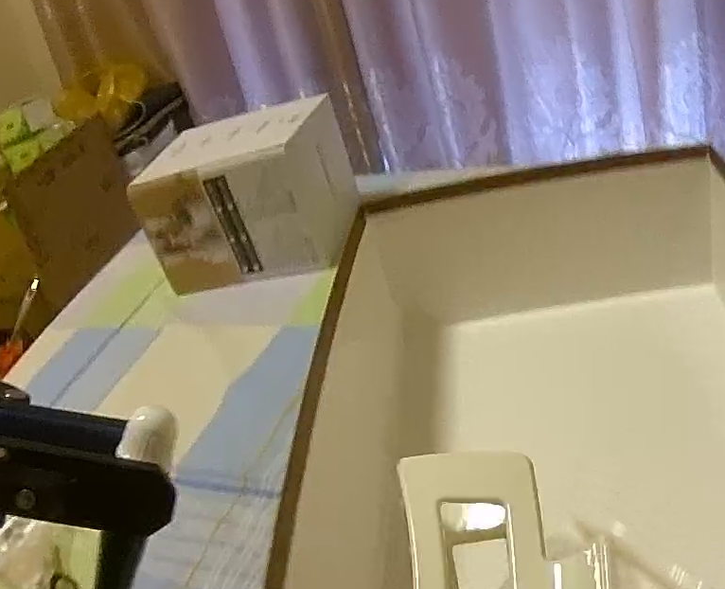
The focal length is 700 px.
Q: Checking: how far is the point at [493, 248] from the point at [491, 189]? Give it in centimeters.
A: ~4.5 cm.
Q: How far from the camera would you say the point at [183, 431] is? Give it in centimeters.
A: ~54.4 cm.
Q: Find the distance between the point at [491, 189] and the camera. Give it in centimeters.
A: ~47.7 cm.
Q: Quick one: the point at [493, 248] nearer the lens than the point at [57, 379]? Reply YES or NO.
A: YES.
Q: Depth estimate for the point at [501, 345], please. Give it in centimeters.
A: ~50.3 cm.
